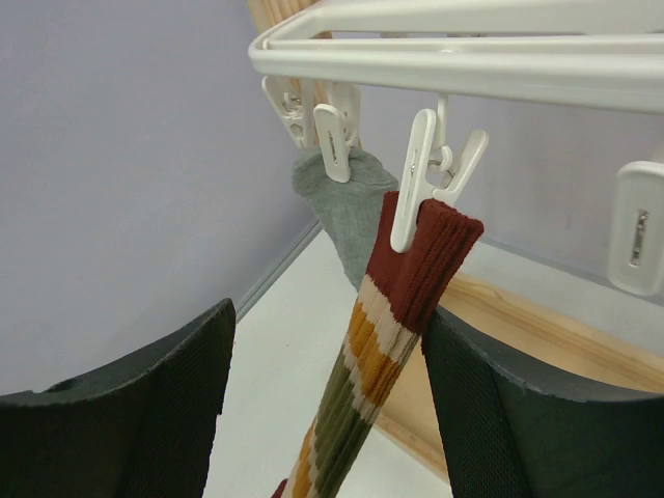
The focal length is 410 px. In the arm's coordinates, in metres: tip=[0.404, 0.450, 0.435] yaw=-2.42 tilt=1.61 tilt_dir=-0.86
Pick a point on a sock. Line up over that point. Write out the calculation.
Sock: at (402, 287)
Where the gripper would land: below the image
Gap right in the image ≈ 0.029 m
Gap up in the image ≈ -0.003 m
Image right, in the arm's axes = (cos(yaw), sin(yaw)) = (cos(-2.42), sin(-2.42)) = (-0.751, -0.661)
Image up, in the arm's axes = (-sin(yaw), cos(yaw)) = (0.661, -0.751)
Move = gap right · image right + gap up · image up = 0.029 · (-0.751, -0.661) + (-0.003) · (0.661, -0.751) = (-0.024, -0.017) m
Goal = tip + move = (0.404, 0.450) + (-0.024, -0.017) = (0.380, 0.433) m
Distance to move = √((-0.024)² + (-0.017)²) = 0.029 m
Lined up before the move (within 0.02 m)? 0.029 ≥ 0.02, so no
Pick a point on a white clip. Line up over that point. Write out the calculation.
White clip: at (427, 134)
Where the gripper would land: below the image
Gap right in the image ≈ 0.049 m
Gap up in the image ≈ 0.045 m
Image right, in the arm's axes = (cos(yaw), sin(yaw)) = (cos(-2.42), sin(-2.42)) = (-0.751, -0.661)
Image up, in the arm's axes = (-sin(yaw), cos(yaw)) = (0.661, -0.751)
Move = gap right · image right + gap up · image up = 0.049 · (-0.751, -0.661) + 0.045 · (0.661, -0.751) = (-0.007, -0.066) m
Goal = tip + move = (0.404, 0.450) + (-0.007, -0.066) = (0.397, 0.384) m
Distance to move = √((-0.007)² + (-0.066)²) = 0.066 m
Lined up before the move (within 0.02 m)? 0.066 ≥ 0.02, so no
